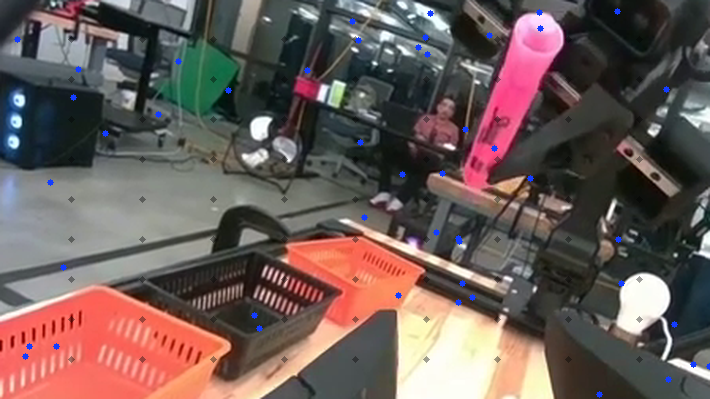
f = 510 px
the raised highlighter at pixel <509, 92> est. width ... 2 cm.
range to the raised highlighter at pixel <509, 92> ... 21 cm.
